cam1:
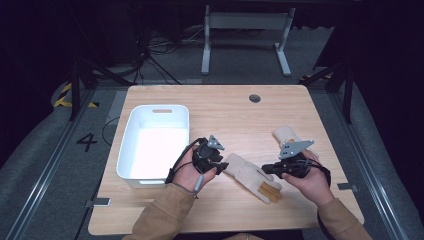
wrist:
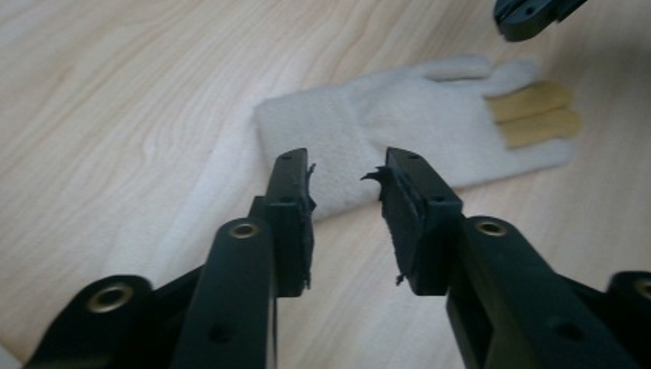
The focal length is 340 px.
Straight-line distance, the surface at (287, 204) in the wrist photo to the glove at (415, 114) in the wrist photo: 151mm.
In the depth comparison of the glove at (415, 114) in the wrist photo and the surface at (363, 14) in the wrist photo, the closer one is the glove at (415, 114) in the wrist photo.
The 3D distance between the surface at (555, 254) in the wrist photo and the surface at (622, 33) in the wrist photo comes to 212mm.
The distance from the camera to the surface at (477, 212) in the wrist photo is 199mm.
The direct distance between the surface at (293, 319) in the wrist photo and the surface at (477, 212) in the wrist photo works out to 121mm.
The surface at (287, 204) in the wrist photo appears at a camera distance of 80mm.
